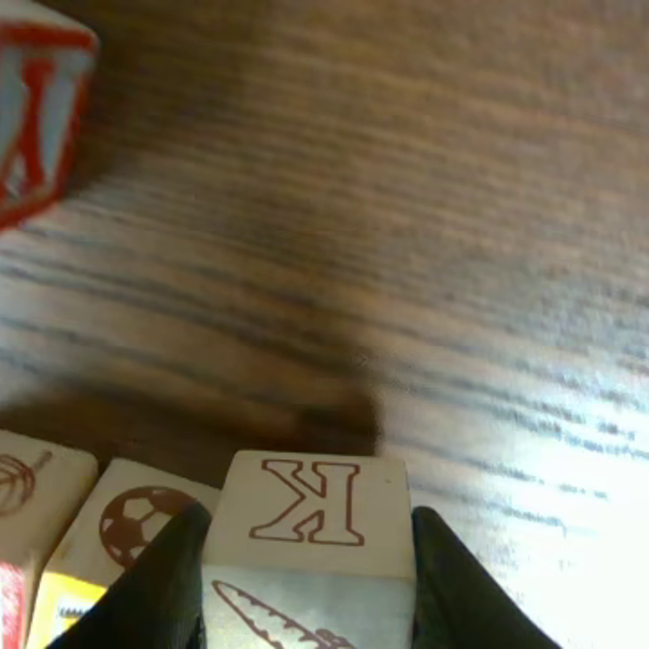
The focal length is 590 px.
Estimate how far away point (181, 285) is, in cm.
10.6
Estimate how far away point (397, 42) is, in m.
0.09
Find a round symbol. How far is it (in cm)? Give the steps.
Pixel: (143, 507)
Endpoints: (106, 549), (165, 486)
Size in pixels = sqrt((165 - 106)**2 + (549 - 486)**2) = 86 px
True size ~ 1.6 cm
Distance = focal length * true size / size in pixels = 590 * 1.6 / 86 = 11.0 cm
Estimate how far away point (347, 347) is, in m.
0.11
